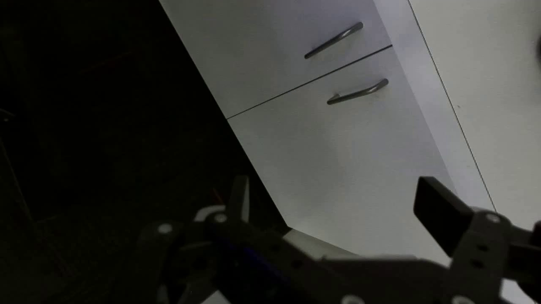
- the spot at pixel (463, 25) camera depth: 12.4 in
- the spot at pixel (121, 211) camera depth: 39.1 in
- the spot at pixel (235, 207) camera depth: 4.9 in
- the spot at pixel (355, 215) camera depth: 26.0 in
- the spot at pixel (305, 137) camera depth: 25.8 in
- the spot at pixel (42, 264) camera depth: 35.6 in
